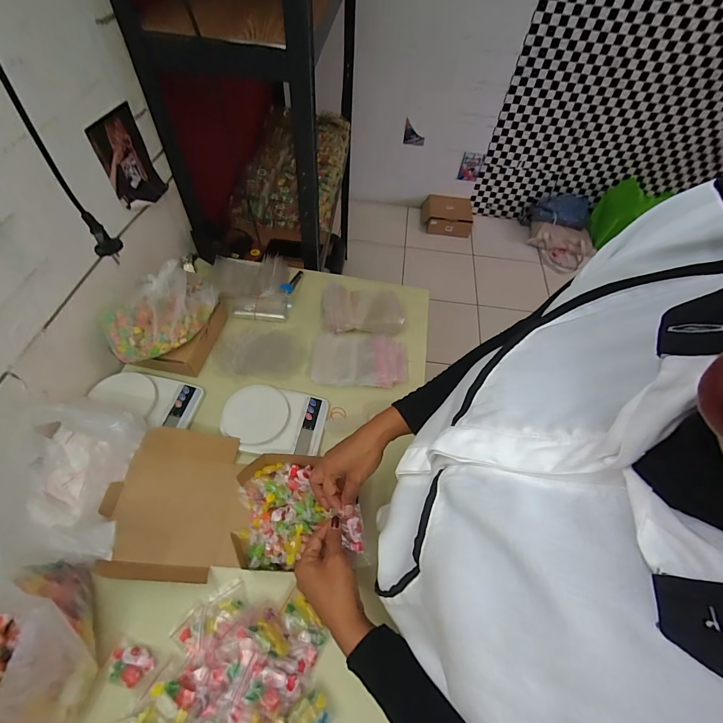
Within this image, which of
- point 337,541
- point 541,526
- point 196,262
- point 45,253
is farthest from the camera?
point 196,262

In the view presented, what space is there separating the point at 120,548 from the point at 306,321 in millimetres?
502

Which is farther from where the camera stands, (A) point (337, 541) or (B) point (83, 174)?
(B) point (83, 174)

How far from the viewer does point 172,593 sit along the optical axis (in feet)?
1.723

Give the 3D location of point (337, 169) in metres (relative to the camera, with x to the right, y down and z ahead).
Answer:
(-0.083, -0.657, 1.242)

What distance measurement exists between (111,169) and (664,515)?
81.4 centimetres

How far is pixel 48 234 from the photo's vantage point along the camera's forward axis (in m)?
0.533

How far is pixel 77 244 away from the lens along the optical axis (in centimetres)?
57.4

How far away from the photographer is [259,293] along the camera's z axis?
80.4 cm

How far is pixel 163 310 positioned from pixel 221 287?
0.595 feet

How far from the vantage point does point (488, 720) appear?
0.702ft

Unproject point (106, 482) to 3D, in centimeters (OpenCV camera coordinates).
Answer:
(-38.5, 18.3, 54.6)

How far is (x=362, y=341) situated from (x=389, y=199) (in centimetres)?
167.5

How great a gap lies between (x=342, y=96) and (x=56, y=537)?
1653mm

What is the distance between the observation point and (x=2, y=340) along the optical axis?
1.596 ft

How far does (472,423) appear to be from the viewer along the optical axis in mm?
279

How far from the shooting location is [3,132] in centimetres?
44.2

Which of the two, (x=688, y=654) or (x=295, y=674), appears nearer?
(x=688, y=654)

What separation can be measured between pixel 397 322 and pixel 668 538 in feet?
2.198

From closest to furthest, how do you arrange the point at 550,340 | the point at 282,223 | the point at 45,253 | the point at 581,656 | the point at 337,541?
the point at 581,656, the point at 550,340, the point at 337,541, the point at 45,253, the point at 282,223

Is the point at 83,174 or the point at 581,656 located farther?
the point at 83,174

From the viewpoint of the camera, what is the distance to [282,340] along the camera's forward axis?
2.536 ft

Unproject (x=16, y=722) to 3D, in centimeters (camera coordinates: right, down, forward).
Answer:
(-35.9, 37.6, 37.7)
